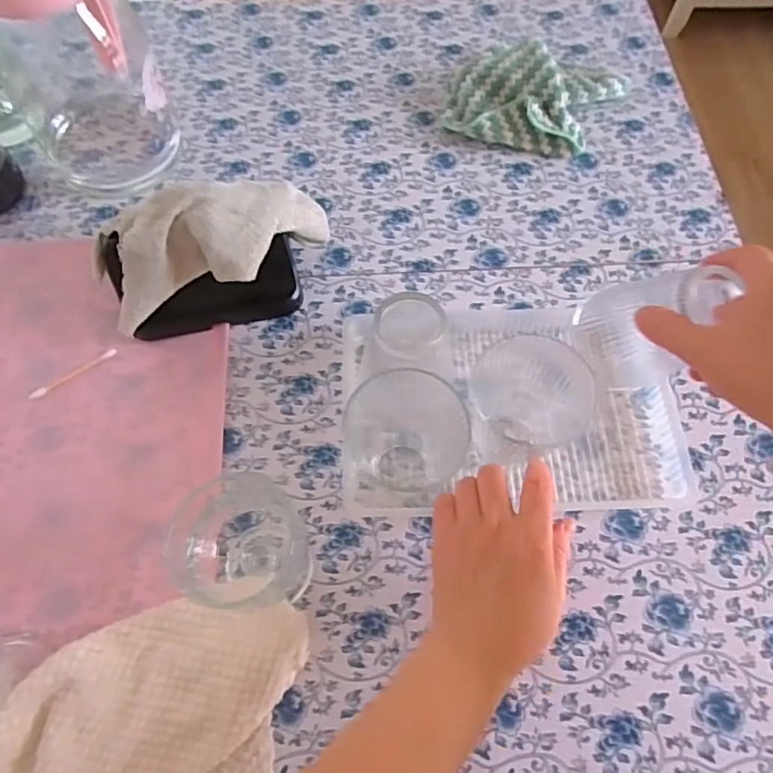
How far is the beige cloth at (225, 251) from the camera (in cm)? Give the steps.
Opposite edges: (95, 273), (329, 228)
Actual span ~ 17.6 cm
Apparent span = sqrt((329 - 95)**2 + (273 - 228)**2) = 238 px
Focal length ~ 580 px
Distance from the camera = focal length * actual span / apparent span = 580 * 17.6 / 238 = 42.9 cm
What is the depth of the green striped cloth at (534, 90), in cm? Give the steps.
Opposite edges: (440, 121), (629, 82)
Actual span ~ 18.8 cm
Apparent span = sqrt((629 - 440)**2 + (121 - 82)**2) = 193 px
Distance from the camera = focal length * actual span / apparent span = 580 * 18.8 / 193 = 56.5 cm
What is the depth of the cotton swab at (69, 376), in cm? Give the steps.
Opposite edges: (28, 399), (116, 350)
Actual span ~ 7.8 cm
Apparent span = sqrt((116 - 28)**2 + (399 - 350)**2) = 101 px
Distance from the camera = focal length * actual span / apparent span = 580 * 7.8 / 101 = 44.8 cm
